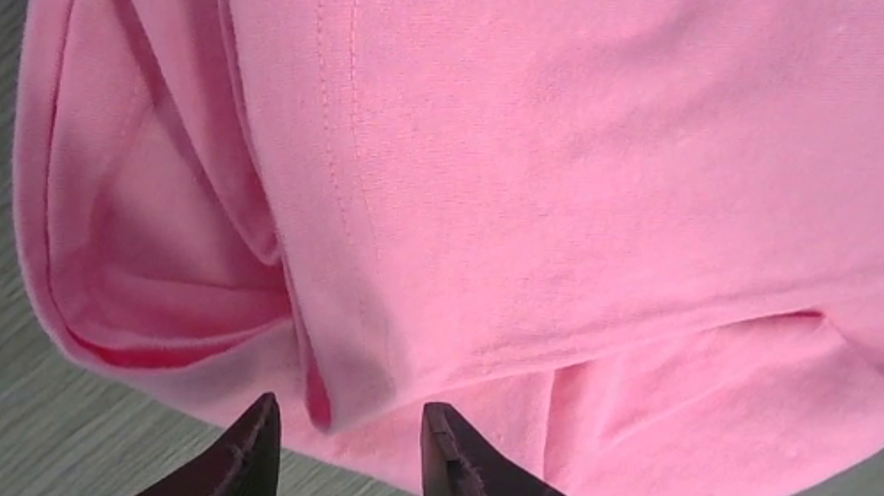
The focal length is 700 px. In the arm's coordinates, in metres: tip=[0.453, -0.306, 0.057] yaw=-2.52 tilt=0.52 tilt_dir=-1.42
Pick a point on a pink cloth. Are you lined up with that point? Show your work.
Pink cloth: pixel (571, 167)
Going straight down, the gripper lands at: (344, 386)
Offset right in the picture ≈ 0.055 m
Offset up in the picture ≈ 0.046 m
Picture right, in the arm's axes = (cos(yaw), sin(yaw)) = (cos(-2.52), sin(-2.52)) = (-0.813, -0.582)
Picture up, in the arm's axes = (-sin(yaw), cos(yaw)) = (0.582, -0.813)
Move = offset right · picture right + offset up · picture up = 0.055 · (-0.813, -0.582) + 0.046 · (0.582, -0.813) = (-0.018, -0.069) m
Target = tip + move = (0.453, -0.306) + (-0.018, -0.069) = (0.435, -0.375) m
Distance to move = √((-0.018)² + (-0.069)²) = 0.071 m
Lined up (within 0.02 m)? 0.071 ≥ 0.02, so no
